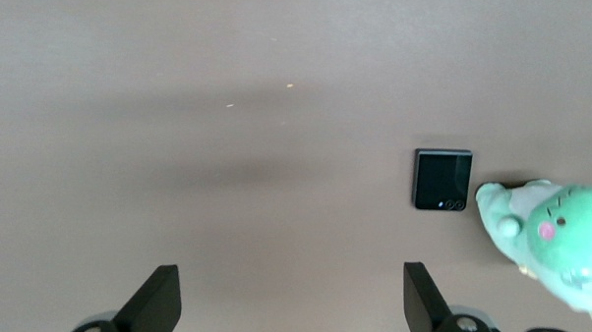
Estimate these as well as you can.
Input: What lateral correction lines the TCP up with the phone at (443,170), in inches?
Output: Roughly 7 inches to the right.
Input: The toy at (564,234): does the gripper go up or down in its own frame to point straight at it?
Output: Go down.
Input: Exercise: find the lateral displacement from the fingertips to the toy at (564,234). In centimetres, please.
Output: My estimate is 25 centimetres to the right.
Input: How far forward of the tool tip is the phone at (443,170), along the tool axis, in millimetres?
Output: Approx. 337 millimetres.
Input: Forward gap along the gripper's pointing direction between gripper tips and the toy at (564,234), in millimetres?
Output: Estimated 189 millimetres.
